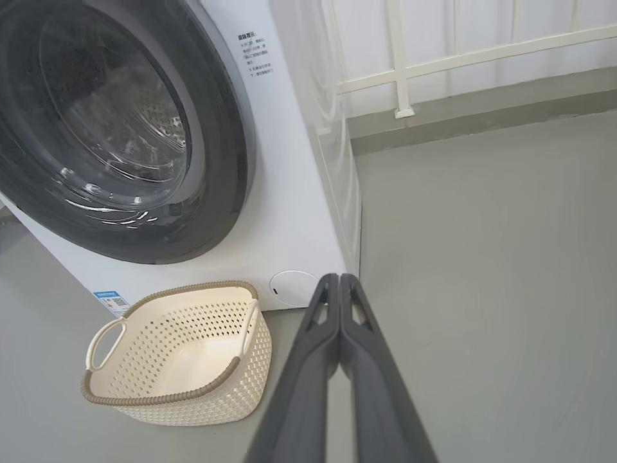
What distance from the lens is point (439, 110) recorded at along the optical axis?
1.051m

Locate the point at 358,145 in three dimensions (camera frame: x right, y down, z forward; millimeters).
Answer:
(169, -294, 1063)

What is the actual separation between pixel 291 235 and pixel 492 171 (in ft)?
2.109

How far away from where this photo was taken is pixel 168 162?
50.1cm

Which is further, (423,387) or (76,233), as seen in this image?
(76,233)

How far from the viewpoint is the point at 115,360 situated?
553 mm

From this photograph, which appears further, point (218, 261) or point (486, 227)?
point (486, 227)

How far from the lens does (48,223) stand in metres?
0.533

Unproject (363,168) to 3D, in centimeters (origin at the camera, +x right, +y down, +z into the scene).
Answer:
(18.4, -21.0, 104.8)

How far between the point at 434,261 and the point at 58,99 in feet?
2.352

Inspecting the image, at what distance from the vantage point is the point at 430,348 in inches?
19.09

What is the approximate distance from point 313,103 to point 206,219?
226 mm

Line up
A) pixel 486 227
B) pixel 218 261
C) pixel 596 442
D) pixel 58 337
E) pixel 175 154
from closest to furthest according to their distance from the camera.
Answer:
pixel 596 442 < pixel 175 154 < pixel 218 261 < pixel 486 227 < pixel 58 337

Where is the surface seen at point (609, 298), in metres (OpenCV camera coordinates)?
(0.469, 0.105, 0.451)

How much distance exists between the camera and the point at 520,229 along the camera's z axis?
2.047 ft

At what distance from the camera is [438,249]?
2.150ft

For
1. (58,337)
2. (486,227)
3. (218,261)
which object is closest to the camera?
(218,261)

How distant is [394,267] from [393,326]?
0.146 m

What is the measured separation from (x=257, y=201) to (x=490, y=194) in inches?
23.42

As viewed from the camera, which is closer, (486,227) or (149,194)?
(149,194)

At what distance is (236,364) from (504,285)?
46.2 centimetres

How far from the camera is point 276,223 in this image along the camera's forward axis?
49.5 cm

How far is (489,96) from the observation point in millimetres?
1028
